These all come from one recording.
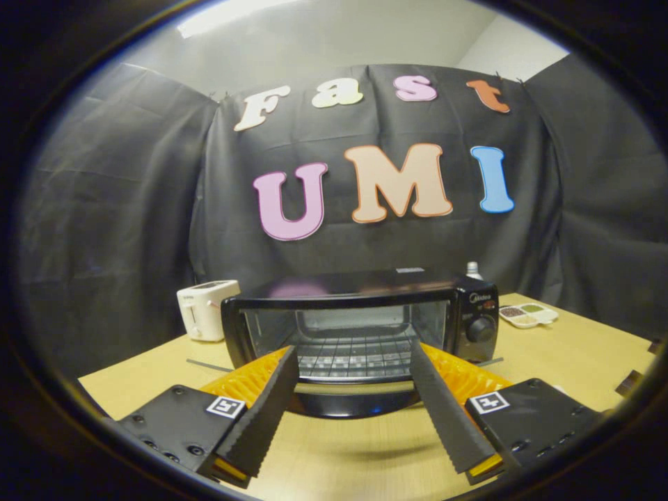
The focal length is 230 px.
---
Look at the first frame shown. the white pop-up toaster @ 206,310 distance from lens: 51.4cm
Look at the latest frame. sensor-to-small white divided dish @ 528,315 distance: 42.3cm
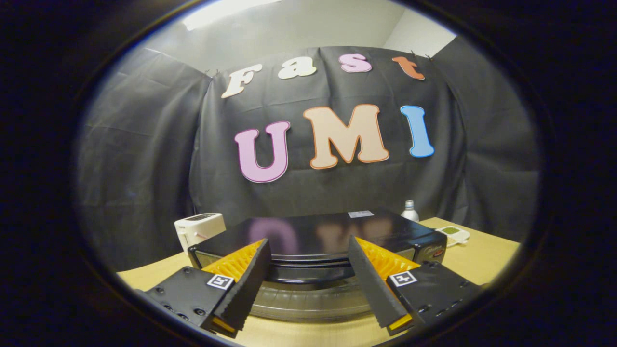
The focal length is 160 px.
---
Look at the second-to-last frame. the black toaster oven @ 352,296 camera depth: 23.9cm
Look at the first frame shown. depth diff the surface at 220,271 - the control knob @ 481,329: 67.8cm
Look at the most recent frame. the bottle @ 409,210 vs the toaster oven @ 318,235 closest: The toaster oven
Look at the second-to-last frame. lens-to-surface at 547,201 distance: 61.2cm
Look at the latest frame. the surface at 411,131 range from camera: 61.8cm
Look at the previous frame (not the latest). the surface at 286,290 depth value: 30.1cm
